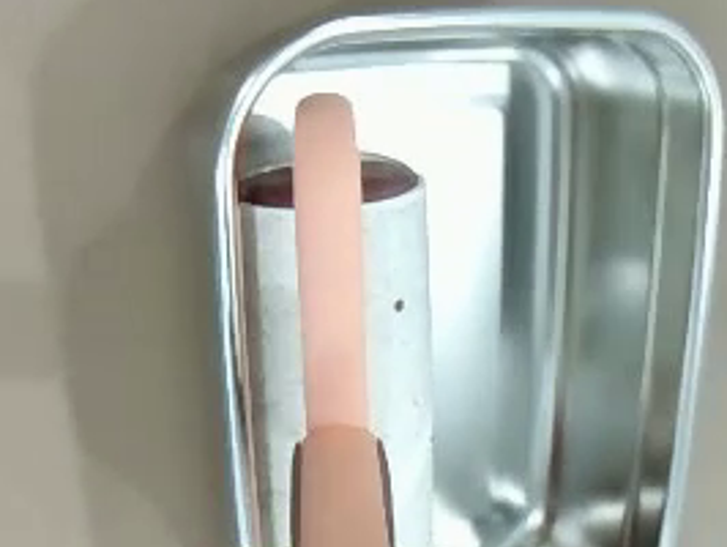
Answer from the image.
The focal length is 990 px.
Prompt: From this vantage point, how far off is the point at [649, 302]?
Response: 26.1 centimetres.

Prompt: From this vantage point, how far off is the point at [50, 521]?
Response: 24.9 centimetres.

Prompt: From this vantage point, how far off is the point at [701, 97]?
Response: 22.7 centimetres.

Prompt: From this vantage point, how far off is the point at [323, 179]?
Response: 15.8 centimetres.

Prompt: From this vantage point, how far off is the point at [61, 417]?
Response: 24.3 centimetres.

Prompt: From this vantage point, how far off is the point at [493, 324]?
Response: 29.1 centimetres.

